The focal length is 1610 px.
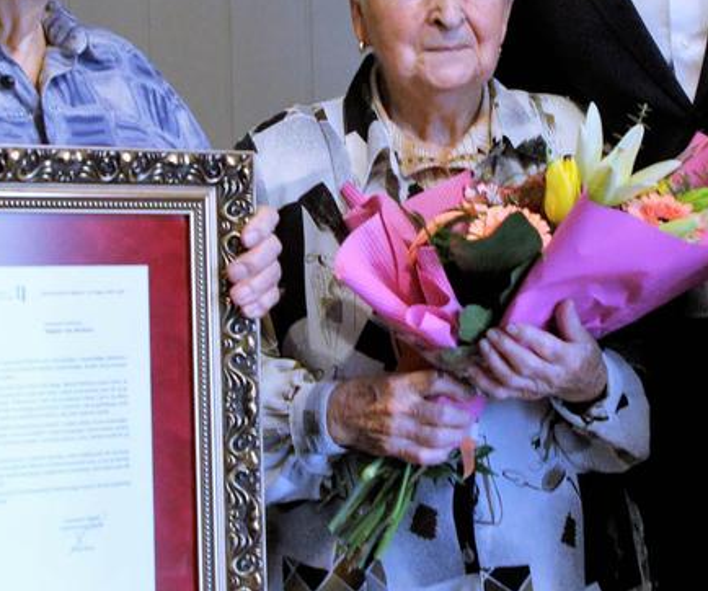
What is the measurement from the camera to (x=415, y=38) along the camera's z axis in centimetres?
207

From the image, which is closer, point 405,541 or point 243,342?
point 243,342

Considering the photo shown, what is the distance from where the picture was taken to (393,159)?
2110 millimetres

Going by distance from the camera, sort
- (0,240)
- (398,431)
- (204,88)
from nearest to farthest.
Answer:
(0,240) < (398,431) < (204,88)

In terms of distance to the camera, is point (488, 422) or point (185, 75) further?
point (185, 75)

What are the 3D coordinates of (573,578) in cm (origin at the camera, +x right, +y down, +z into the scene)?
(27, 35, 201)

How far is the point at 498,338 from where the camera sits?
1801 millimetres

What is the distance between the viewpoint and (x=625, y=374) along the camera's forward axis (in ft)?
6.59

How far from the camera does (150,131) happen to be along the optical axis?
6.00 feet

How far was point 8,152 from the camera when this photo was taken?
1.54 m

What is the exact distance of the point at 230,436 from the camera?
5.44 feet

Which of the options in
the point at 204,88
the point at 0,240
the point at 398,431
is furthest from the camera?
the point at 204,88

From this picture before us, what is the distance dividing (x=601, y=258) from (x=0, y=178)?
0.63 m

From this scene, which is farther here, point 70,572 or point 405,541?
point 405,541

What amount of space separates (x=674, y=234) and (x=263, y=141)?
2.06 ft

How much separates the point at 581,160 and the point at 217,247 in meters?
0.44

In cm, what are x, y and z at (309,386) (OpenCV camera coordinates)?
(-5, 11, 198)

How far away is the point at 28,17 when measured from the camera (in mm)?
1767

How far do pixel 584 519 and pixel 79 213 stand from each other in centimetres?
80

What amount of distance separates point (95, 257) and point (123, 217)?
0.05m

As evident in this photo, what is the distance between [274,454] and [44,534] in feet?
1.42

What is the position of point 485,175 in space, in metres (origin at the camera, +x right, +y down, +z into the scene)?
(0.17, -0.16, 2.10)

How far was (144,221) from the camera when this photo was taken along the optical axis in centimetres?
162
